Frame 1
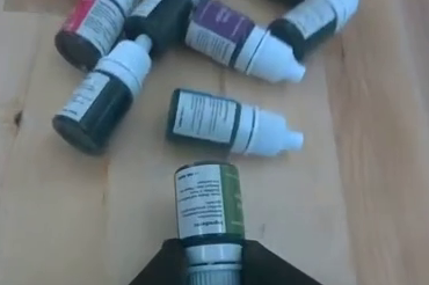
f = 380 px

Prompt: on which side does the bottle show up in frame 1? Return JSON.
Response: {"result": "left"}

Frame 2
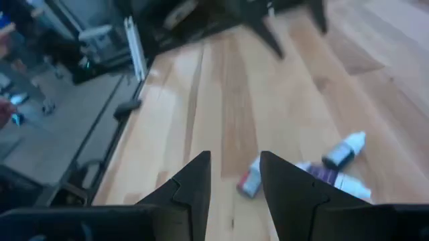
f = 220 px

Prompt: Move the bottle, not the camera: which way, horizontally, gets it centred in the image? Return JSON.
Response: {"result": "left"}

